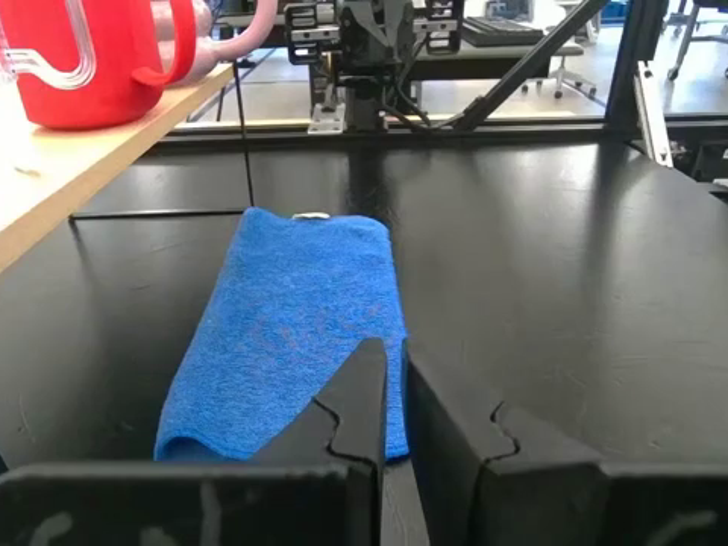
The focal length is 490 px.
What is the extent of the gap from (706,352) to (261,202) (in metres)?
0.415

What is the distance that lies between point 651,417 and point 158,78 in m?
0.316

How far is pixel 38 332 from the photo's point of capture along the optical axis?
34.6 centimetres

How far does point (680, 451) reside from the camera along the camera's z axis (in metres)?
0.248

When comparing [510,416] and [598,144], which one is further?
[598,144]

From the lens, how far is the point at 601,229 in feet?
1.512

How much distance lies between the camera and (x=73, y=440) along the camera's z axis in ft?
0.860

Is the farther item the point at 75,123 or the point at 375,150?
the point at 375,150

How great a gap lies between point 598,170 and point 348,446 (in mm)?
618

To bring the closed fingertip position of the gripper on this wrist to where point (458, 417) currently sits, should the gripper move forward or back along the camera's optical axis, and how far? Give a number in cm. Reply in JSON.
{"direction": "back", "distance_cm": 4.0}

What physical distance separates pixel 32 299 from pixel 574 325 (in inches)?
16.28

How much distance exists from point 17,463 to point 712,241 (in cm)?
53.5

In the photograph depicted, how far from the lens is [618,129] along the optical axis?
72.2 cm

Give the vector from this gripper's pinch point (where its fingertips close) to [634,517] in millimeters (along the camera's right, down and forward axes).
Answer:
(14, -2, -73)

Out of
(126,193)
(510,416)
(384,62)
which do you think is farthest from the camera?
(384,62)

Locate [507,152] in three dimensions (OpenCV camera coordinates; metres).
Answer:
(0.188, -0.159, 0.655)

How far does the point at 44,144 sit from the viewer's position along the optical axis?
230mm

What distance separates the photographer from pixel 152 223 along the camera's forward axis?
0.501 meters

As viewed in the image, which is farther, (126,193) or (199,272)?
(126,193)

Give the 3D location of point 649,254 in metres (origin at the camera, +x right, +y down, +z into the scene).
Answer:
(0.241, -0.016, 0.420)

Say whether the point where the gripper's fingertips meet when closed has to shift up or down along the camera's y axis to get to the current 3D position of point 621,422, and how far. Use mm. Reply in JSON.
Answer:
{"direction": "down", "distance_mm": 60}

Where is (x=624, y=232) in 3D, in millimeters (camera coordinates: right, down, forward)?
(237, -37, 454)

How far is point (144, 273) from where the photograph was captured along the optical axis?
0.414 metres

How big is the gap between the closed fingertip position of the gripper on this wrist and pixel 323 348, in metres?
0.210

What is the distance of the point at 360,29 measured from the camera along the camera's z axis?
1.696ft

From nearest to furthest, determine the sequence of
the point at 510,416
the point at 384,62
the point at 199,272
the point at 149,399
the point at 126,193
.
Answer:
the point at 510,416
the point at 149,399
the point at 199,272
the point at 126,193
the point at 384,62

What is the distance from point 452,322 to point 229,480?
1.051 ft
